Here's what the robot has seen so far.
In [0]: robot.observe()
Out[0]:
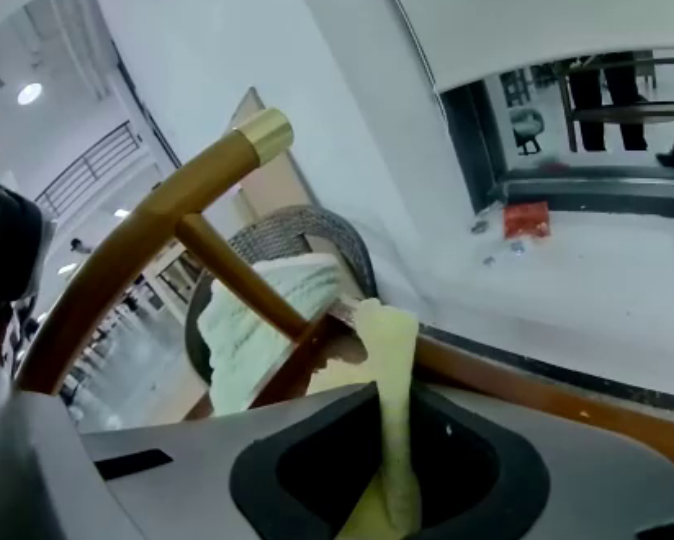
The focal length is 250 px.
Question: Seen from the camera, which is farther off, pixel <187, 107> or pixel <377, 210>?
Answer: Pixel <187, 107>

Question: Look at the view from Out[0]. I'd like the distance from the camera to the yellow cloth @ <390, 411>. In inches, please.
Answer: ~3.7 in

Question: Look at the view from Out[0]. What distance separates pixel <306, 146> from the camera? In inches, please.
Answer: ~22.7 in

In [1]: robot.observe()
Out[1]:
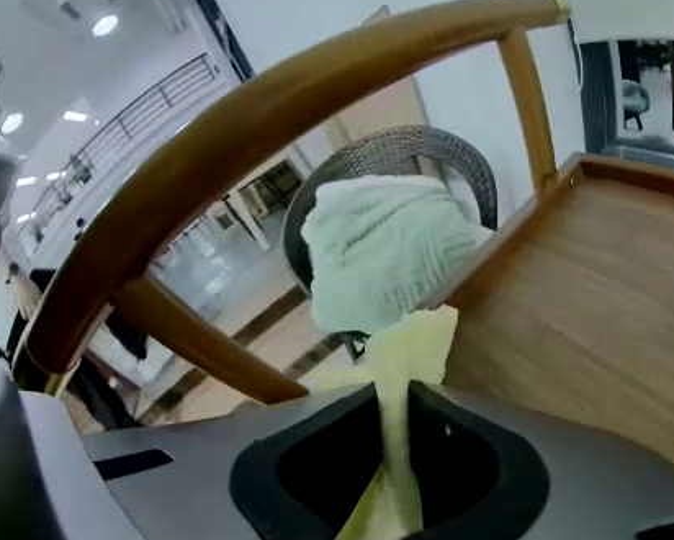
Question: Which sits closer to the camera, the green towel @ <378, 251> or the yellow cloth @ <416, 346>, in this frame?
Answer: The yellow cloth

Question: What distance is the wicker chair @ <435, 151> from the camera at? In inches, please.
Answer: ~22.1 in

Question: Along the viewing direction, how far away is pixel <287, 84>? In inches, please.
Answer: ~2.7 in

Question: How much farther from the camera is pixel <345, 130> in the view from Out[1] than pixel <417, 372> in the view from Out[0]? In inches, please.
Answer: 39.8 in

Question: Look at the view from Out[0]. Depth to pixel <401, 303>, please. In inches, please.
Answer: ~31.8 in

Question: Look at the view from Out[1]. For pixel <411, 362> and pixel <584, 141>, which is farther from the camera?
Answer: Pixel <584, 141>

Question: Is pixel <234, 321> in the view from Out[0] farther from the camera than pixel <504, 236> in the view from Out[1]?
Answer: Yes

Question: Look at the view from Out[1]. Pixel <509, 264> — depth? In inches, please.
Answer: ~4.7 in

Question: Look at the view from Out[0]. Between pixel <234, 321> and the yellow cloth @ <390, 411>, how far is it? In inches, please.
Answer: ~20.7 in

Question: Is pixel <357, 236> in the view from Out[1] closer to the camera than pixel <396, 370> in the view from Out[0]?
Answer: No

